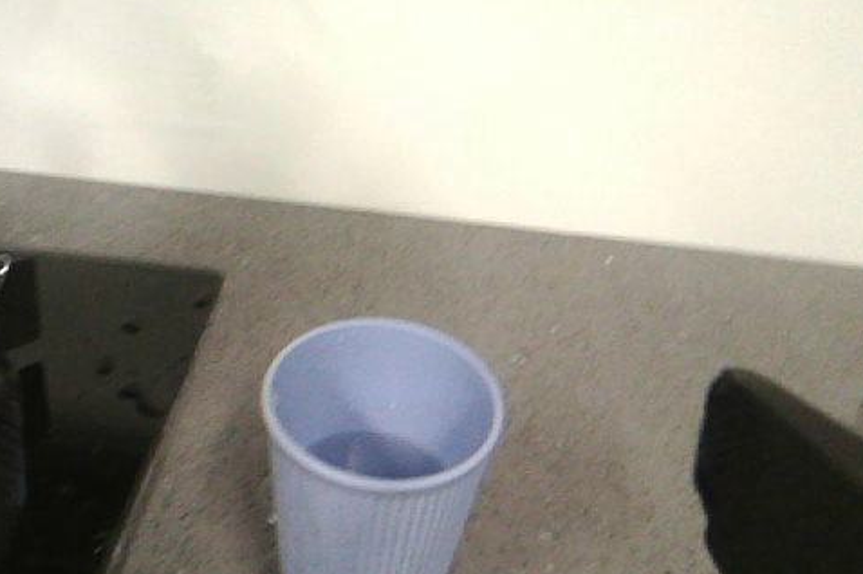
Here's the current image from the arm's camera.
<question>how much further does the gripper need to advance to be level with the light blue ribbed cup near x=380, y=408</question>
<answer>7.8 inches from the fingertips.</answer>
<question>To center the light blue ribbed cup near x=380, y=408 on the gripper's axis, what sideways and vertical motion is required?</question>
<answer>Move 0.2 inches to the right and 5.1 inches down.</answer>
